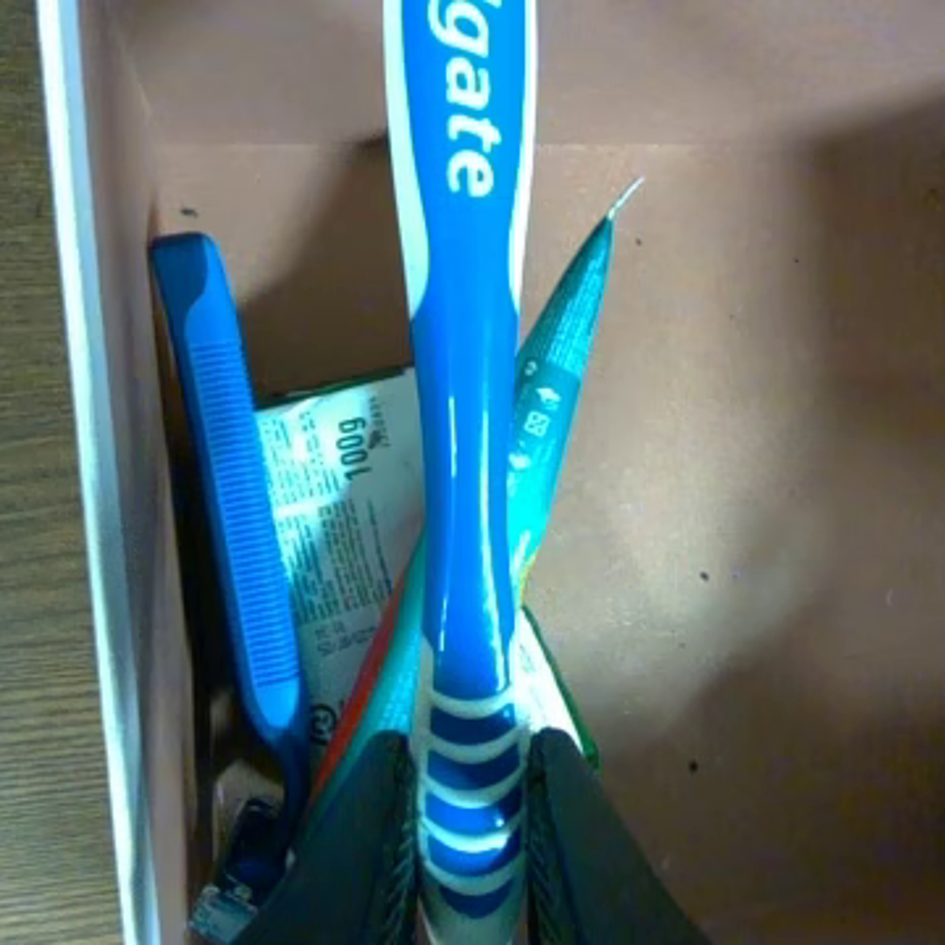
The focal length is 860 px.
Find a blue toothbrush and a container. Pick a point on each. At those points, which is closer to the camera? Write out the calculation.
Blue toothbrush: pixel (190, 271), depth ≈ 14.6 cm
Container: pixel (925, 591), depth ≈ 21.9 cm
Compare the depths: 14.6 < 21.9
Answer: blue toothbrush
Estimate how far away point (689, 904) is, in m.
0.207
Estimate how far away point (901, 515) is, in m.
0.217
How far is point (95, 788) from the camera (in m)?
0.176
